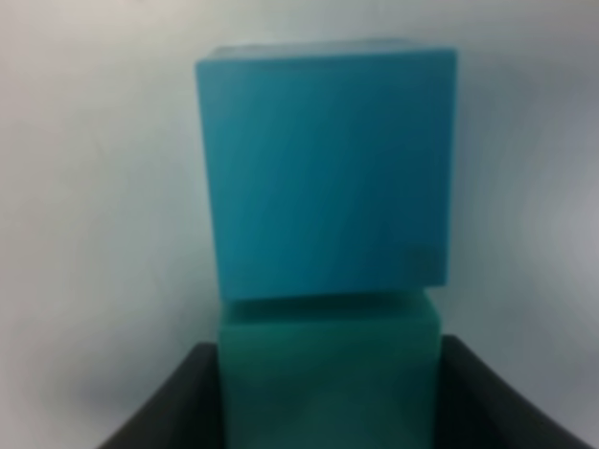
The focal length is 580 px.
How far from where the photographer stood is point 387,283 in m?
0.105

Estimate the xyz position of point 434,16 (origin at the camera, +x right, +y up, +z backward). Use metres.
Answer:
(0.028, 0.044, -0.123)

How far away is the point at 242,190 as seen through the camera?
99 millimetres

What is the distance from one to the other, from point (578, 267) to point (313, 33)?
88 mm

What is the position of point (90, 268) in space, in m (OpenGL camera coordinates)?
(-0.048, -0.010, -0.134)

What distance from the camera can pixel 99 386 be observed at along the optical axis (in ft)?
0.332

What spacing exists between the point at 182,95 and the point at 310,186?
0.042 metres

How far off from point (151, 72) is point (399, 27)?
0.173 ft

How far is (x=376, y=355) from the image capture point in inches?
4.40

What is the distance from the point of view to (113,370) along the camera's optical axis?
107 mm

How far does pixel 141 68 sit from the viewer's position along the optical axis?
0.121m

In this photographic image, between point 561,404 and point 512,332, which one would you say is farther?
point 512,332

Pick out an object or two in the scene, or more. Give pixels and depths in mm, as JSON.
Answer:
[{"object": "blue block", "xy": [328, 171], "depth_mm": 98}, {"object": "green block", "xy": [328, 379], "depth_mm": 113}]

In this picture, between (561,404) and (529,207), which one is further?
(529,207)

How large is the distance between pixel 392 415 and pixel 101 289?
0.235 ft

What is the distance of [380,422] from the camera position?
0.116 m

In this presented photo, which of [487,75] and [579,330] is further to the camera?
[579,330]

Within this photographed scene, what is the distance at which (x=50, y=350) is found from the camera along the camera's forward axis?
13.9cm
